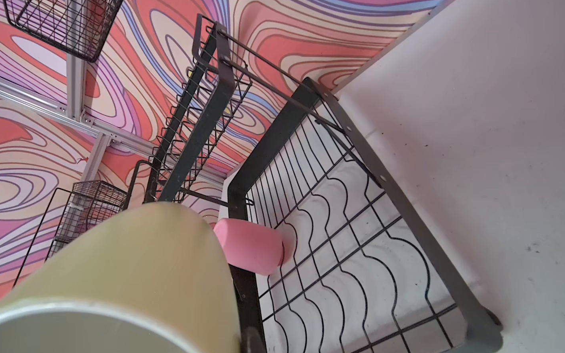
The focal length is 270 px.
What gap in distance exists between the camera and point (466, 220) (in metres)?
0.295

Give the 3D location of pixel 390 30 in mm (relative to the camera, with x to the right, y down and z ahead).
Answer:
(161, -213, 476)

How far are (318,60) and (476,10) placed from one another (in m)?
0.218

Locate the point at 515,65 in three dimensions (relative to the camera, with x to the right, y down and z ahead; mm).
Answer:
(219, -99, 318)

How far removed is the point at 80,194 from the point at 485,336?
28.85 inches

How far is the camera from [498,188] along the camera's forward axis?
28.7 cm

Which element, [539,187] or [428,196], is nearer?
[539,187]

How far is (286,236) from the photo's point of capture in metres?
0.459

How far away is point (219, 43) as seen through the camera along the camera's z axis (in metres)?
0.318

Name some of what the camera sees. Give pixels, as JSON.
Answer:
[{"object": "wall", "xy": [180, 145]}]

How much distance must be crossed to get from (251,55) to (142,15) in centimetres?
20.8

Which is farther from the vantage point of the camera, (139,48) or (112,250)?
(139,48)

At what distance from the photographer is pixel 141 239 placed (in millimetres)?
85

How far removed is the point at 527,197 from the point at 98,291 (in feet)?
1.062

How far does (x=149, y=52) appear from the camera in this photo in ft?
1.688

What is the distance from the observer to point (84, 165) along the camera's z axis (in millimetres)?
631

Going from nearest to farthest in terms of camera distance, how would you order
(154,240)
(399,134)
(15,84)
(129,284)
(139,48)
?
(129,284) < (154,240) < (399,134) < (139,48) < (15,84)

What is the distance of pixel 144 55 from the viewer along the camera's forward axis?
1.709 feet
